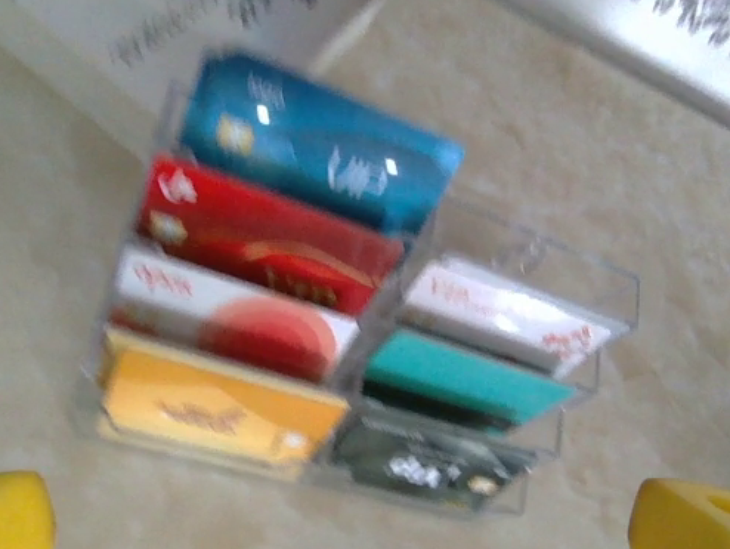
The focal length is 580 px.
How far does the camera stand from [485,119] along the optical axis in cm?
39.2

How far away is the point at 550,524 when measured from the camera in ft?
0.998

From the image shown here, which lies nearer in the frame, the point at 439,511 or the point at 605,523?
the point at 439,511

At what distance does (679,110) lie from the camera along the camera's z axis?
1.638 ft

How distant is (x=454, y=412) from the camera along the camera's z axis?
0.256 m

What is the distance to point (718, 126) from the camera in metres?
0.517

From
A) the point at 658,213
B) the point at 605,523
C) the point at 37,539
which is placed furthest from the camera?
the point at 658,213

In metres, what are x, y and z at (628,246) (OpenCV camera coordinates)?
(0.182, -0.019, 0.410)

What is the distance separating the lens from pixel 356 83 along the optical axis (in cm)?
35.4

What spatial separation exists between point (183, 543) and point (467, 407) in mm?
131

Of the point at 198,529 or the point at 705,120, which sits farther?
the point at 705,120

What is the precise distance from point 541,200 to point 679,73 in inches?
9.12

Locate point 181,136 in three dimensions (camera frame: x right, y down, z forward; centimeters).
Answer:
(-5.9, -4.4, 18.5)

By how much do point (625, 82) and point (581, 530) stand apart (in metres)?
0.349

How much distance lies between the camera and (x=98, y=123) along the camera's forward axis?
10.77 inches

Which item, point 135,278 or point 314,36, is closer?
point 135,278

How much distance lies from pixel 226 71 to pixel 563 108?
0.319 meters

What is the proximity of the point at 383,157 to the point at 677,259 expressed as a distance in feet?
1.038

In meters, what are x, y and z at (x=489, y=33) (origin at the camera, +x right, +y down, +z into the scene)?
(0.089, -0.173, 0.427)

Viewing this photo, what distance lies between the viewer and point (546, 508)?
12.09 inches

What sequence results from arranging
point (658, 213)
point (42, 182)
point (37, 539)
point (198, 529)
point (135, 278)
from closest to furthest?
point (37, 539) < point (135, 278) < point (198, 529) < point (42, 182) < point (658, 213)

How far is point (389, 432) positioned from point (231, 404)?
6.5 cm

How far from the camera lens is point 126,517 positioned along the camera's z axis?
22.1cm
